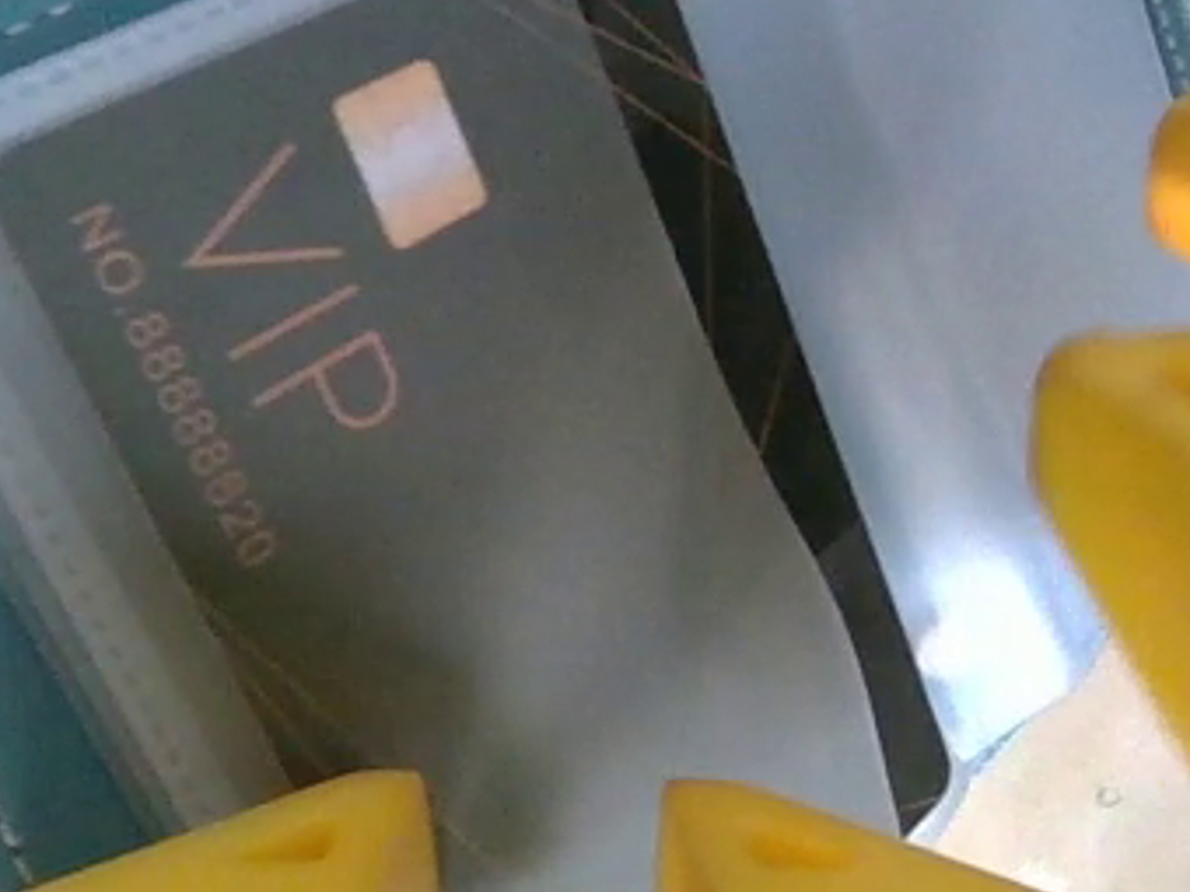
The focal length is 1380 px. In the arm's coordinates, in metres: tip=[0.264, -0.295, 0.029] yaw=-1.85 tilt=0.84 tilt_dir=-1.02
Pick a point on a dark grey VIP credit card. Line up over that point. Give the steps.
Dark grey VIP credit card: at (369, 411)
Where the gripper would land: (515, 838)
Error right in the picture ≈ -0.015 m
Error up in the picture ≈ 0.029 m
Picture right, in the arm's axes = (cos(yaw), sin(yaw)) = (cos(-1.85), sin(-1.85)) = (-0.276, -0.961)
Picture up, in the arm's axes = (-sin(yaw), cos(yaw)) = (0.961, -0.276)
Move = error right × picture right + error up × picture up = -0.015 × (-0.276, -0.961) + 0.029 × (0.961, -0.276) = (0.032, 0.006) m
Target = tip + move = (0.264, -0.295) + (0.032, 0.006) = (0.296, -0.289) m
Distance to move = √(0.032² + 0.006²) = 0.033 m
Already lined up (within 0.02 m)? 0.033 ≥ 0.02, so no
